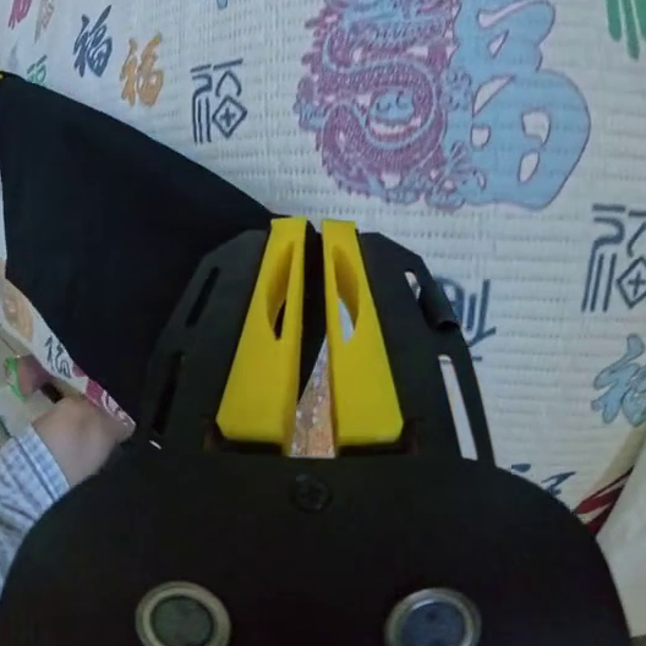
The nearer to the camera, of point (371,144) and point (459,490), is point (459,490).
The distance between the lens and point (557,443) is 21.2 centimetres.
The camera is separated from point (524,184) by 15.2 centimetres.
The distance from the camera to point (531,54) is 11.9 centimetres.
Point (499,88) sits 13.3 centimetres from the camera.
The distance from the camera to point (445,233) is 17.8 centimetres.
